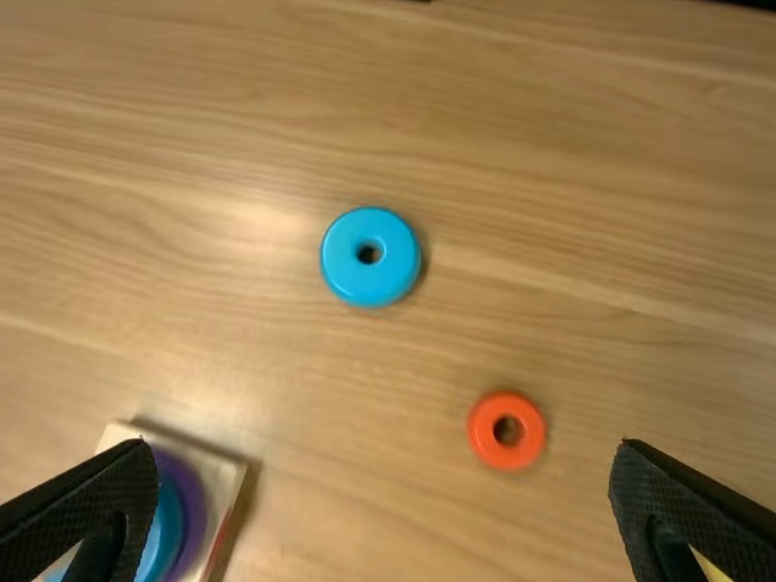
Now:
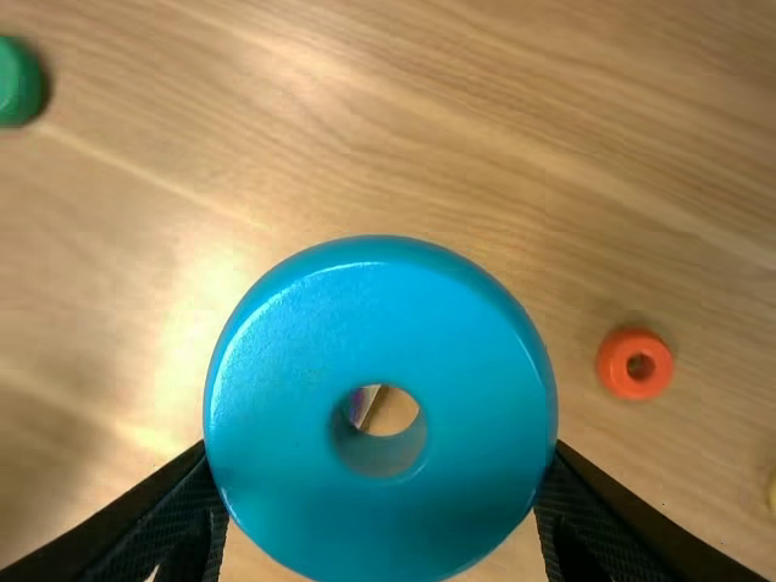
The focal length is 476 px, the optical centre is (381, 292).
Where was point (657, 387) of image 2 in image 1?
[531, 451]
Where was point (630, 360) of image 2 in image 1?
[498, 422]
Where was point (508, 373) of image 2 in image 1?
moved
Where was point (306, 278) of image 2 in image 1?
moved
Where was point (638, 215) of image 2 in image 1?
[478, 276]
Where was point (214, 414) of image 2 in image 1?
moved
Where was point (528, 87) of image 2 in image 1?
[350, 180]
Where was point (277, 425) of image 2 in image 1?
out of view
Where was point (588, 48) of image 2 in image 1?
[398, 140]
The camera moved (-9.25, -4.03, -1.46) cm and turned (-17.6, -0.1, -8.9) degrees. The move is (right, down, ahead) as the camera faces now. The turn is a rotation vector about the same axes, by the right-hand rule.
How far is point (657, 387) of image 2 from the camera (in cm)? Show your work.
Same point in image 1: (531, 451)
Lens distortion: small
With the camera's turn undone = (531, 451) rotated by (17.6, 0.1, 8.9) degrees = (509, 320)
Parallax in x = 509 - 657 = -148 px
Pixels from centre = 509 - 381 = 128 px
Depth = (focal length · move right - pixels from centre · move ahead) / parallax = (476 · (-9.25) - 128 · (-1.46)) / (-148) = (-4403 - (-186.88)) / (-148) = -4216.12 / (-148) = 28.5 cm
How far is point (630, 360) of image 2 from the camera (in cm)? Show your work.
Same point in image 1: (498, 422)
Lens distortion: small
With the camera's turn undone = (498, 422) rotated by (17.6, 0.1, 8.9) degrees = (485, 289)
Parallax in x = 485 - 630 = -145 px
Pixels from centre = 485 - 381 = 104 px
Depth = (focal length · move right - pixels from centre · move ahead) / parallax = (476 · (-9.25) - 104 · (-1.46)) / (-145) = (-4403 - (-151.84)) / (-145) = -4251.16 / (-145) = 29.3 cm
